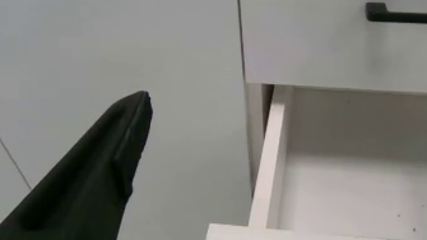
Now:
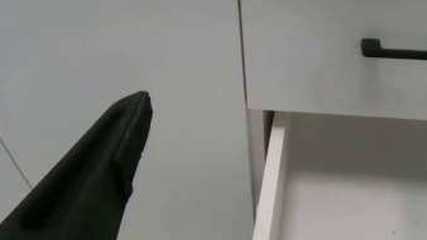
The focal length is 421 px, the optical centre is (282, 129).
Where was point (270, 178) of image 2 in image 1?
[269, 156]
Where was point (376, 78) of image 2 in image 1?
[383, 45]
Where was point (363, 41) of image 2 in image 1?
[368, 5]
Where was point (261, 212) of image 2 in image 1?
[260, 188]
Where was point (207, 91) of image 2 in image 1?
[202, 63]
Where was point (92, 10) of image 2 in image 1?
out of view
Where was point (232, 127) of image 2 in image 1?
[230, 102]
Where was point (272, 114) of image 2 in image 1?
[271, 88]
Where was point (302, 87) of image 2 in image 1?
[303, 57]
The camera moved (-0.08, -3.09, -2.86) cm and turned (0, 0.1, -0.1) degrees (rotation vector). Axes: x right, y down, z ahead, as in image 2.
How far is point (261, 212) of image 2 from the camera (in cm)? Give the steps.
Match in image 1: (260, 188)
Lens distortion: small
Corrected for the turn = (260, 188) rotated by (0, -0.1, 0.1) degrees = (259, 188)
Parallax in y = 188 - 212 = -24 px
Pixels from centre = 188 - 129 = 59 px
Depth = (focal length × move down - pixels from centre × move ahead) / parallax = (421 × (-3.09) - 59 × (-2.86)) / (-24) = (-1300.89 - (-168.74)) / (-24) = -1132.15 / (-24) = 47.2 cm
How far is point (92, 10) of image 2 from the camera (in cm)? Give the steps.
Match in image 1: out of view, so can't triangulate
Depth ≈ 46.3 cm
